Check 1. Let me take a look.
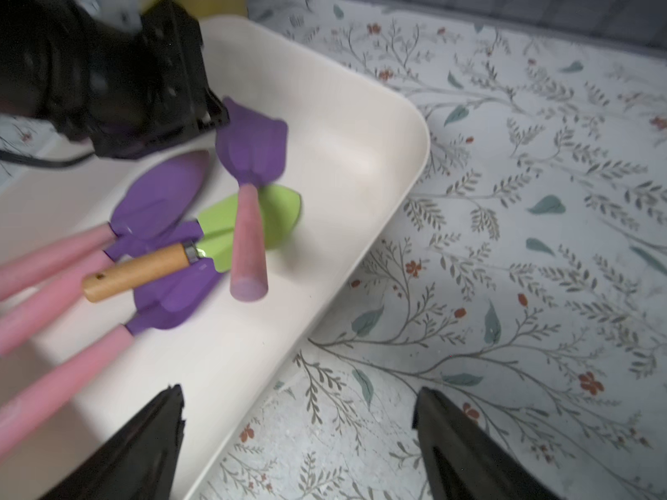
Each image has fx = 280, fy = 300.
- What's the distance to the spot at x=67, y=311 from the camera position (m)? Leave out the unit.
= 0.229
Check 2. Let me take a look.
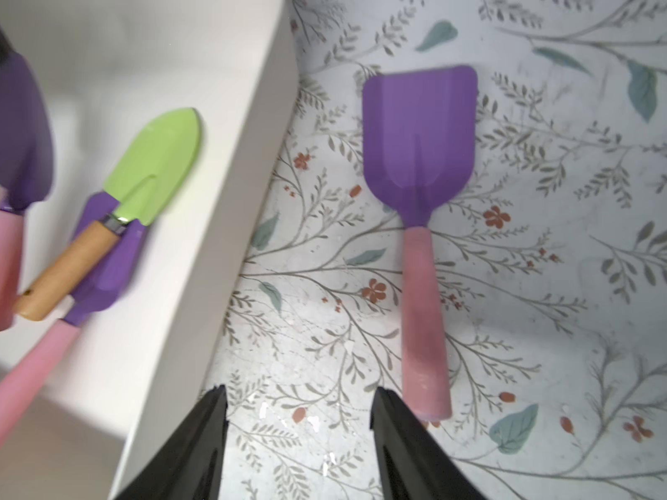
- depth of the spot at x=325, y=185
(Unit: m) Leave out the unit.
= 0.213
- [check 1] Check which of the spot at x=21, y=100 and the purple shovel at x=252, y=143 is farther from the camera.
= purple shovel at x=252, y=143
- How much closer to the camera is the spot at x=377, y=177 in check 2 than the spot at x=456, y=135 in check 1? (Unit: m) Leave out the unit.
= 0.097
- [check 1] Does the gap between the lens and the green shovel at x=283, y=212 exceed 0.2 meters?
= Yep.
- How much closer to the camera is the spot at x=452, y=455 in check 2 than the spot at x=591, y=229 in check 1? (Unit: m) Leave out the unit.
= 0.082
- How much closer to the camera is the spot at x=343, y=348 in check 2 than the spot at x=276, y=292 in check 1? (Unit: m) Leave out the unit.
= 0.044
